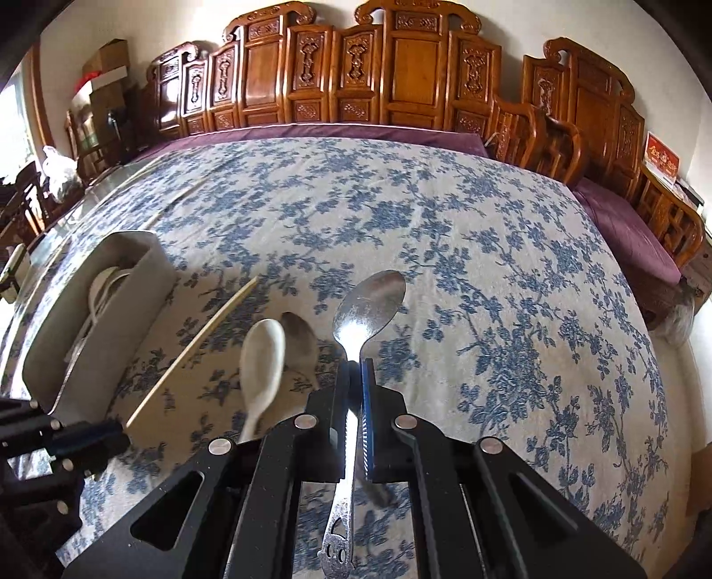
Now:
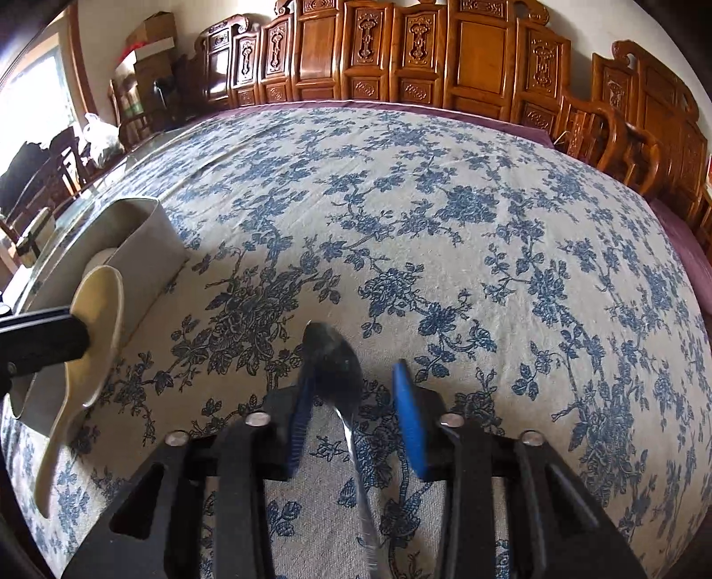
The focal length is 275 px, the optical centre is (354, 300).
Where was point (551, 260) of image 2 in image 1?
[455, 248]
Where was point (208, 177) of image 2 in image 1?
[180, 210]
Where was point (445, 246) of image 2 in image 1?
[369, 249]
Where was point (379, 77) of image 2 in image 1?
[320, 99]
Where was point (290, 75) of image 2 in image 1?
[237, 102]
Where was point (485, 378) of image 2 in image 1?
[401, 330]
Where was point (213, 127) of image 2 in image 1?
[173, 161]
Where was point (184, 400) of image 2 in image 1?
[194, 375]
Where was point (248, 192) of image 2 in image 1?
[218, 222]
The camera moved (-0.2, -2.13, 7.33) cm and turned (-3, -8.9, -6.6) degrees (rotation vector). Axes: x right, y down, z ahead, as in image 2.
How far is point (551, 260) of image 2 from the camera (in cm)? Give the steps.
In image 1: (455, 248)
Lens distortion: too large to triangulate
Depth by eye ≈ 16.9 cm
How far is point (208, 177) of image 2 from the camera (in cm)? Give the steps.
In image 1: (180, 210)
Lens distortion: too large to triangulate
Depth by eye ≈ 28.8 cm
